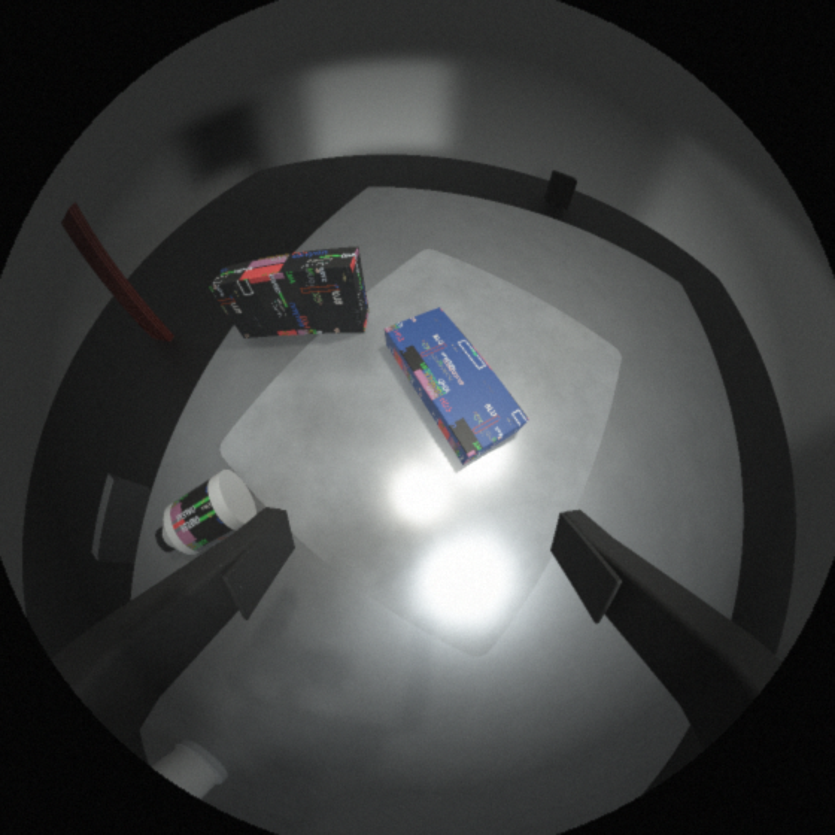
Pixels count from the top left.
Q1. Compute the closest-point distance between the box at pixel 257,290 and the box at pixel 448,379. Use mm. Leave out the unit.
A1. 35

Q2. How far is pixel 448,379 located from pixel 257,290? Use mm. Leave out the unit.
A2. 242

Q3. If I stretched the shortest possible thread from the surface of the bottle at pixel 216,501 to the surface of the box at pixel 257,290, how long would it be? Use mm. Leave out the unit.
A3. 194

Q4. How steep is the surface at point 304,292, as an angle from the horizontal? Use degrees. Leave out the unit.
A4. 90

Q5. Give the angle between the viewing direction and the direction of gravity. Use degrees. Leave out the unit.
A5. 24

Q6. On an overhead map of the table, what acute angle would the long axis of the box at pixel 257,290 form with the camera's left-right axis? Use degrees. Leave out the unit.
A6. 2

